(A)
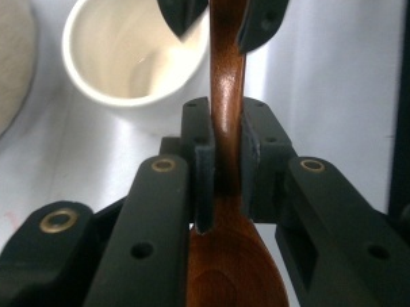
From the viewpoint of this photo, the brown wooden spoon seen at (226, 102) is 0.091 metres away.
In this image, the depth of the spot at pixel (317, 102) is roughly 0.179 metres.
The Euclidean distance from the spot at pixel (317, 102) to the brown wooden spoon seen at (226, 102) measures 0.109 metres.
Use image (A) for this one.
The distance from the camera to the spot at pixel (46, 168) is 0.191 metres.
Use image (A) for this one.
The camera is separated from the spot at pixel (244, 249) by 0.087 metres.
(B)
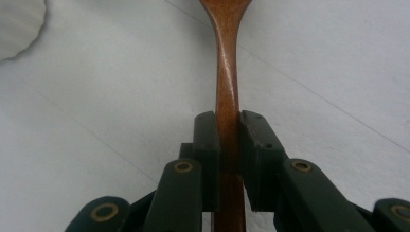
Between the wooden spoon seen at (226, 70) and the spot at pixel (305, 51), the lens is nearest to the wooden spoon seen at (226, 70).
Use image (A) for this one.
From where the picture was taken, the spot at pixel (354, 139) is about 0.173 metres away.
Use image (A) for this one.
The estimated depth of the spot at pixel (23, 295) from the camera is 0.045 metres.
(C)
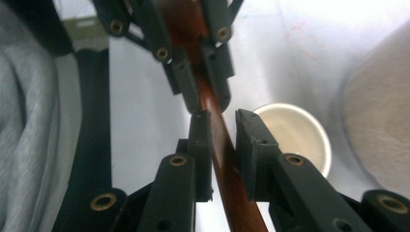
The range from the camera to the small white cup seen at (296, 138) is 0.158 metres.
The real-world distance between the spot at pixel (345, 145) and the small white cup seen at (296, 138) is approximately 0.091 metres.
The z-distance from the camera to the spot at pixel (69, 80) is 0.291 metres.
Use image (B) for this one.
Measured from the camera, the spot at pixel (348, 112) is 0.127 metres away.
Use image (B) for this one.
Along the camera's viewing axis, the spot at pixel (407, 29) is 0.128 metres out.
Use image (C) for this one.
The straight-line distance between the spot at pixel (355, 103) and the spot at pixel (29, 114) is 0.331 metres.
